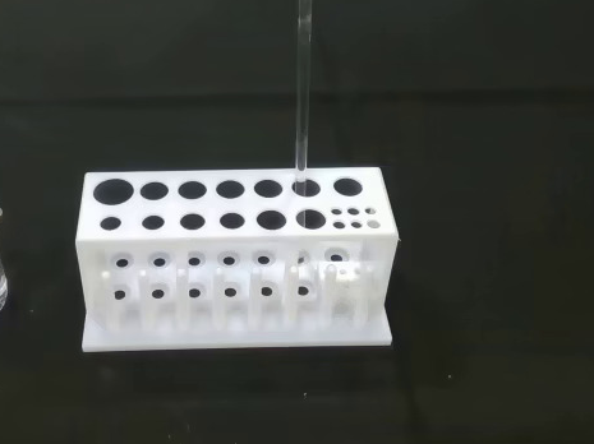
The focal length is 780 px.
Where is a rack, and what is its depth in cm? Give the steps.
Pixel: (233, 249)
Edges: (78, 261), (394, 254)
Span in the image = sqrt((394 - 78)^2 + (261 - 254)^2) = 316 px
Real span ≈ 22.7 cm
Distance = focal length * real span / span in the image = 780 * 22.7 / 316 = 56.0 cm
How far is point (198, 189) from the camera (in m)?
0.585
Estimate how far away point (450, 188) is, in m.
0.710
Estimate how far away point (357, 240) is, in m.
0.554
